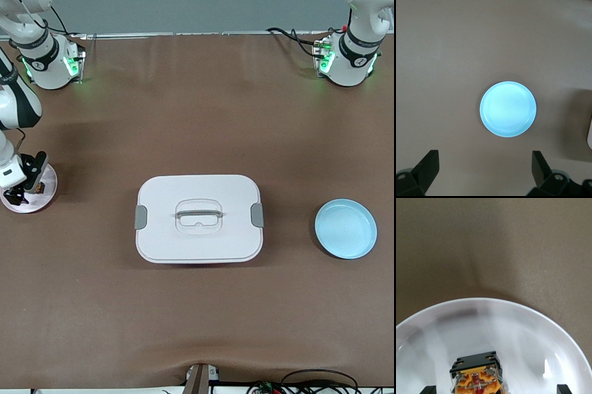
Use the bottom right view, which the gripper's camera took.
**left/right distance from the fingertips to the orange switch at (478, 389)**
Close to 1.2cm left.

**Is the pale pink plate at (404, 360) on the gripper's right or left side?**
My answer: left.

